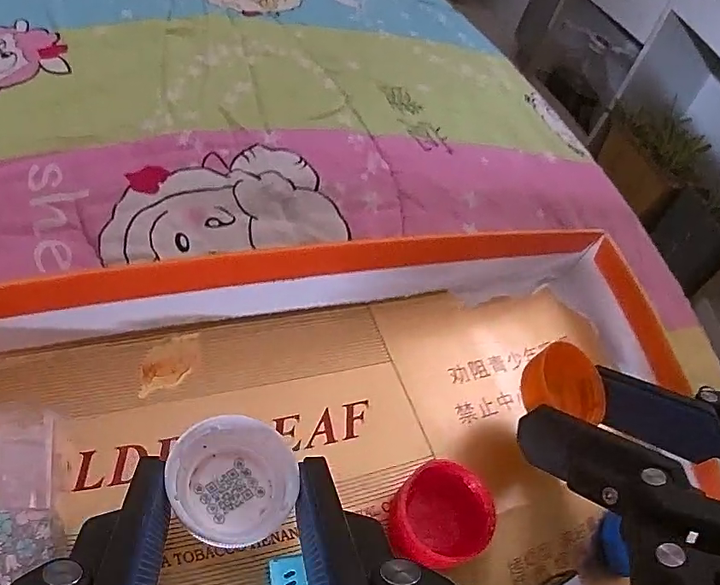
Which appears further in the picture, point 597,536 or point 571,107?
point 571,107

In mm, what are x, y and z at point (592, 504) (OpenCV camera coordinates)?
(90, 74, 172)

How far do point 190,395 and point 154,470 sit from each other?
0.153 feet

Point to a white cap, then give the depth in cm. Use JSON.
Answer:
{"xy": [231, 479], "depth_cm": 11.0}

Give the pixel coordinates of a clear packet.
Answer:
(20, 494)

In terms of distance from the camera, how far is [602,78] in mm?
1335

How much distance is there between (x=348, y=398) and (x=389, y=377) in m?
0.018

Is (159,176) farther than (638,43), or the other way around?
(638,43)

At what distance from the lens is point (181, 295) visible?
5.84 inches

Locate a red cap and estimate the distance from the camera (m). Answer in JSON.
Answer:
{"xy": [443, 511], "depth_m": 0.146}

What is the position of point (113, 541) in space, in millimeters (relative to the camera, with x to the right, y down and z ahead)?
(-42, 45, 79)

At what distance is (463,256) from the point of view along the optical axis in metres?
0.192

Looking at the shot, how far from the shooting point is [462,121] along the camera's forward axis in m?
0.305

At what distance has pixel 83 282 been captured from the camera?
0.421ft

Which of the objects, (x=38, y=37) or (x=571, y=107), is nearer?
(x=38, y=37)

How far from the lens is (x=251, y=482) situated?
11.1 centimetres

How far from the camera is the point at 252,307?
0.166m

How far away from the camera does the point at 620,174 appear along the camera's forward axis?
1.257 metres

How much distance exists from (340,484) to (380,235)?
0.355 feet

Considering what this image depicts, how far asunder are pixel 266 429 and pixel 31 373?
7.8cm
